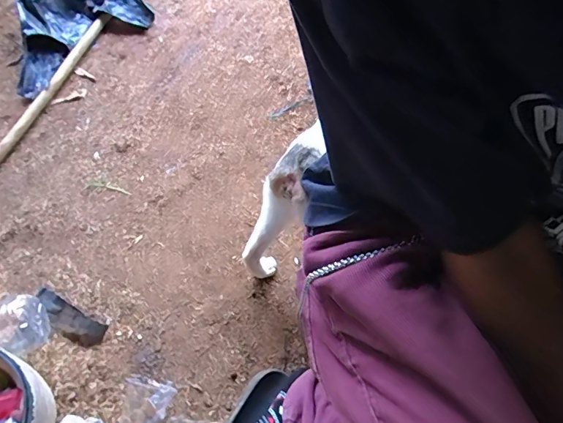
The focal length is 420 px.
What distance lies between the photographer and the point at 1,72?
0.991 metres

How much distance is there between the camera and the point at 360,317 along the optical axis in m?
0.328

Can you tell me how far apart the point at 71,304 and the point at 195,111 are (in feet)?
1.525

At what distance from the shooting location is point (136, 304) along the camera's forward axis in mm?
700

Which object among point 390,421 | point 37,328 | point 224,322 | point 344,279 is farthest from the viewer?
point 224,322

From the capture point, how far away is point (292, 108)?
3.063 ft

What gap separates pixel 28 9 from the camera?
3.247 ft

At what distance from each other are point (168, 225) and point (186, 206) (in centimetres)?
5.0

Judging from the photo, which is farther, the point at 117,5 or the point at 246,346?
the point at 117,5

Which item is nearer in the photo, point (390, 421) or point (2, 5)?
point (390, 421)

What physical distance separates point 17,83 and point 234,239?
64.0cm

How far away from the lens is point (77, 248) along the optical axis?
29.85 inches

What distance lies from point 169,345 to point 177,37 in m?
0.756

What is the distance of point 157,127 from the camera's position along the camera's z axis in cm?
90.9

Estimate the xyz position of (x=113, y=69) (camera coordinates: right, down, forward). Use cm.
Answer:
(-39.6, -33.4, 100.1)

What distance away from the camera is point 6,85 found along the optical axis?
3.179 feet

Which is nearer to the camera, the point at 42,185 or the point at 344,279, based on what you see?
the point at 344,279

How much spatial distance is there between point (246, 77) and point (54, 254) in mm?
549

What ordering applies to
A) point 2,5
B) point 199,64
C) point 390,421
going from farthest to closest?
point 2,5 → point 199,64 → point 390,421

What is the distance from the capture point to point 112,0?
3.566 ft

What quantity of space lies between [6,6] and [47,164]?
577 mm

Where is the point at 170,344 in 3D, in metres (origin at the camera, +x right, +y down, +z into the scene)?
(-0.175, 0.209, 0.669)

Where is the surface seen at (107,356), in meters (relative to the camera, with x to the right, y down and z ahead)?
(-0.268, 0.223, 0.652)
